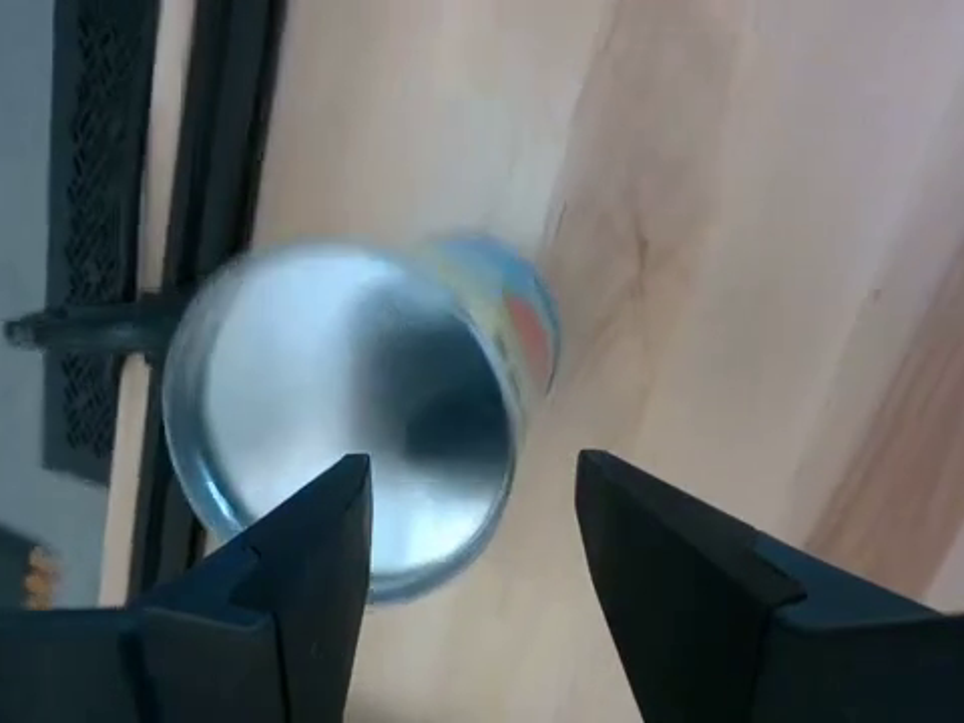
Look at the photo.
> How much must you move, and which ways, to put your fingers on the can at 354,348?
Left 0.021 meters / up 0.019 meters / forward 0.014 meters.
